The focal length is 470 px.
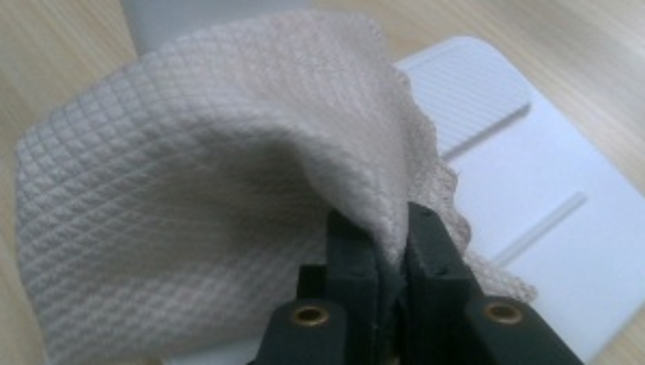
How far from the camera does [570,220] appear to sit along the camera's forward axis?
15.8cm

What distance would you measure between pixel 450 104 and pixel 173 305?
0.390 ft

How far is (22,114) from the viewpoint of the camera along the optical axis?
0.546 ft

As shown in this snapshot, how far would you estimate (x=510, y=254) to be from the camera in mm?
147

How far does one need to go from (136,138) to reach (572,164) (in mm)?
153

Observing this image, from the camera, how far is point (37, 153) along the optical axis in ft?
0.286

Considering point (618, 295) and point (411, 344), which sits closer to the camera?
point (411, 344)

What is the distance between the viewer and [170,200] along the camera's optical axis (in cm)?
9.0

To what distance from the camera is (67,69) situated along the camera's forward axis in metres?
0.180

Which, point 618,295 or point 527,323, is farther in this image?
point 618,295

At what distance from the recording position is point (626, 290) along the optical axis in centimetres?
14.8

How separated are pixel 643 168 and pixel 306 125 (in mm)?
185

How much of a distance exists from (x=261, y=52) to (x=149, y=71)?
0.020 meters

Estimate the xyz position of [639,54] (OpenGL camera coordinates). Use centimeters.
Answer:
(16.7, 6.7, -24.3)

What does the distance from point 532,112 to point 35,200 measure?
166 mm

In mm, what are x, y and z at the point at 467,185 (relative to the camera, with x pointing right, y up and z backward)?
(49, -1, -157)

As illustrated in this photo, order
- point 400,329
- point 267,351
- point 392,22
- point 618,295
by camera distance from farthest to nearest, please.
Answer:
point 392,22, point 618,295, point 400,329, point 267,351

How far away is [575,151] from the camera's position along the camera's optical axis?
6.86 inches

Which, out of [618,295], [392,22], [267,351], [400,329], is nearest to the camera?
[267,351]

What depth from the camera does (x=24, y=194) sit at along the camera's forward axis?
0.088 metres

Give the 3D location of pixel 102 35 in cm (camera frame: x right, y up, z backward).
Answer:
(-8.8, 5.9, -19.2)

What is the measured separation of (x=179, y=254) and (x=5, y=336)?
7.0 centimetres

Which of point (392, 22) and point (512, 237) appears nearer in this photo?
point (512, 237)
